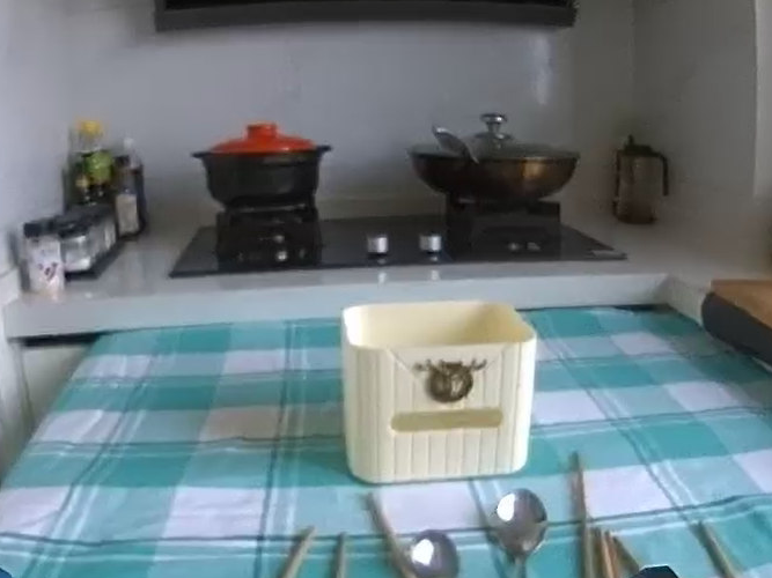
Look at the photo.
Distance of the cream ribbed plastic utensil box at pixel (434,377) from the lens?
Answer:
~579 millimeters
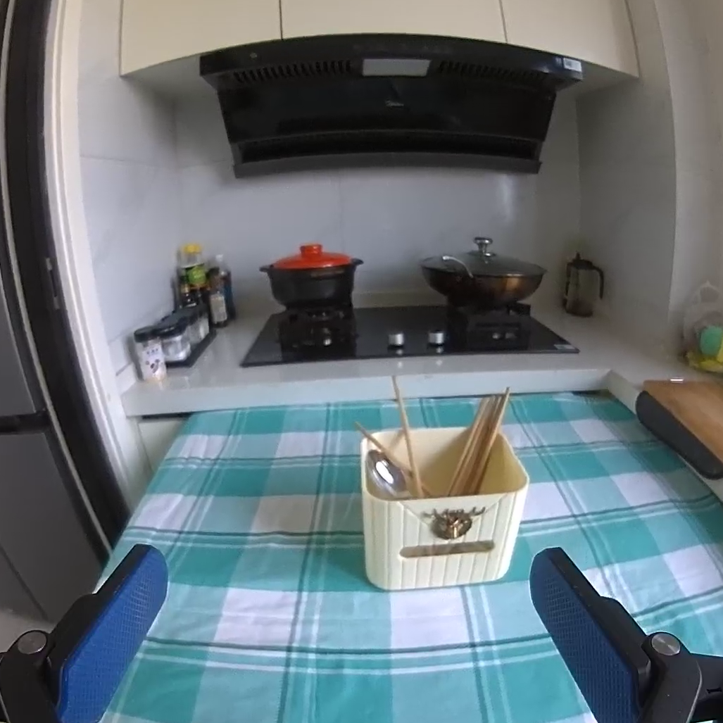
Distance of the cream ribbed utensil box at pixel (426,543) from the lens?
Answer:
~406 millimeters
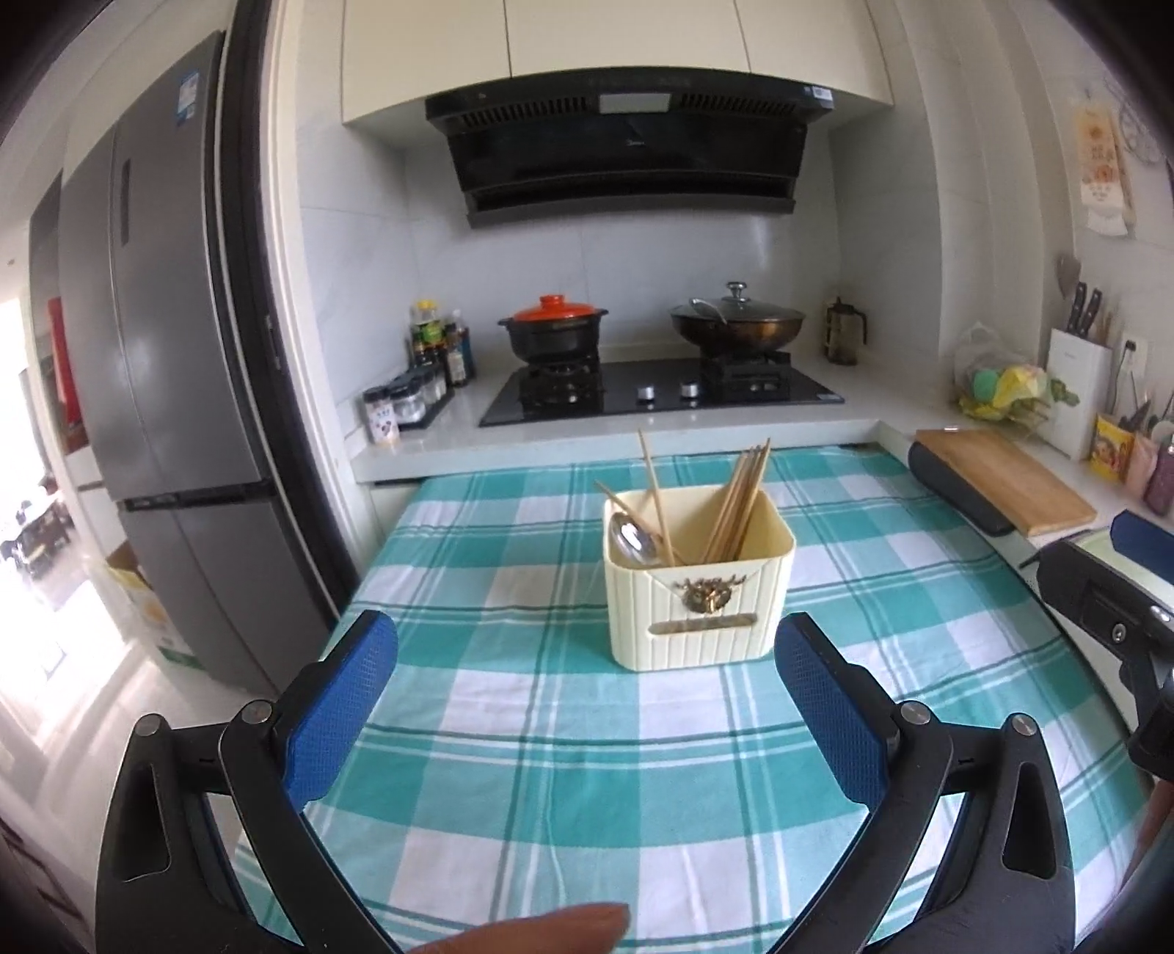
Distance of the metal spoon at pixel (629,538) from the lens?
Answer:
~433 millimeters
